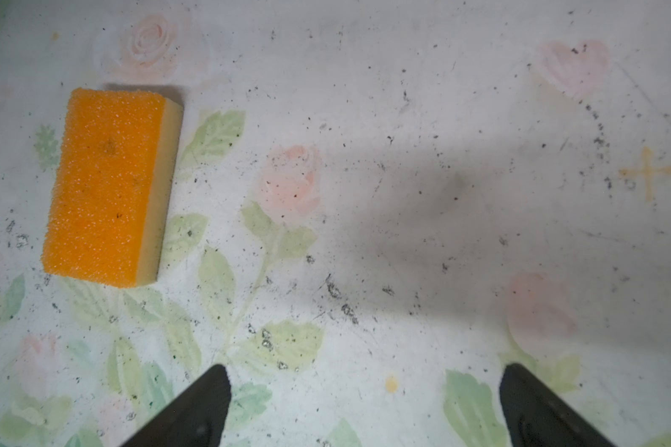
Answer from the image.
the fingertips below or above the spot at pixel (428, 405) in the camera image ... above
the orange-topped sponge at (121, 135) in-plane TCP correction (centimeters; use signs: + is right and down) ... -15, -5
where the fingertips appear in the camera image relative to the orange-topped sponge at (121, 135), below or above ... below
